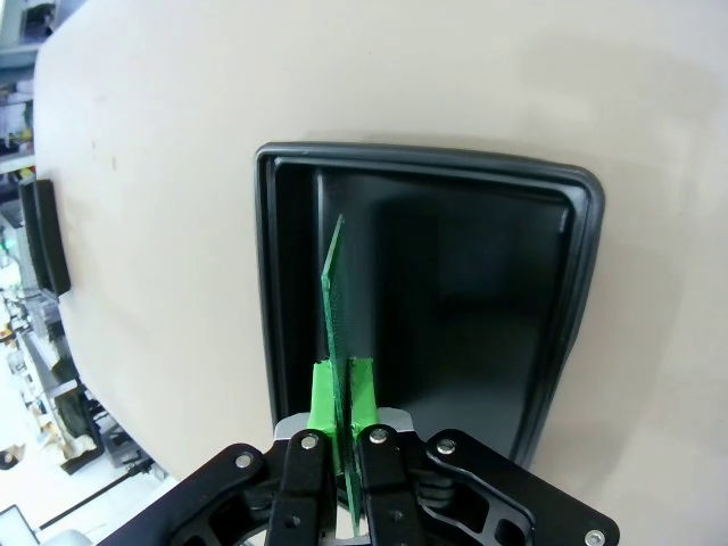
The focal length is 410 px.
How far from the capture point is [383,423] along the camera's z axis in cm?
11.9

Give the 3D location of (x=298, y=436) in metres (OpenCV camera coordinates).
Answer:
(-0.018, 0.041, 0.103)

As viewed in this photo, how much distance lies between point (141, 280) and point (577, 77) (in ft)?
1.169

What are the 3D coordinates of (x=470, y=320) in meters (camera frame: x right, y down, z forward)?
(0.045, 0.016, 0.170)

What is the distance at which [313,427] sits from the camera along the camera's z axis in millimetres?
110

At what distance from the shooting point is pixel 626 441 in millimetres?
144

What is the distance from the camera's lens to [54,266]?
46.1 centimetres

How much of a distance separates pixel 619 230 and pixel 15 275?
7.720 feet

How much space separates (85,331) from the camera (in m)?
0.501

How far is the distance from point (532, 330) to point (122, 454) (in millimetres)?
3518

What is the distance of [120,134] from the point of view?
0.978 ft

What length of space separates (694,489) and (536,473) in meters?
0.082

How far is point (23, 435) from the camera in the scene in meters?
1.545

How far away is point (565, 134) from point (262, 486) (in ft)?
0.479

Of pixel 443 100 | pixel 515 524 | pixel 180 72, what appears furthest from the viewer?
pixel 180 72

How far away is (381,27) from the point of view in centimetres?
15.3

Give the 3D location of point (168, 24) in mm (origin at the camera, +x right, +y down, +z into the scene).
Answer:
(-138, -181, 227)

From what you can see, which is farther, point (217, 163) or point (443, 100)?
point (217, 163)

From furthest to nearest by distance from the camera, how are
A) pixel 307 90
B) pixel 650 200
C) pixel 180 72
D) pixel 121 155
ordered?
pixel 121 155, pixel 180 72, pixel 307 90, pixel 650 200

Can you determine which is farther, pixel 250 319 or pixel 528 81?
pixel 250 319

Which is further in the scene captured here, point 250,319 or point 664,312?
point 250,319

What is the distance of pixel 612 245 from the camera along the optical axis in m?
0.131

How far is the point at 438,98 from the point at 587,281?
9.1cm
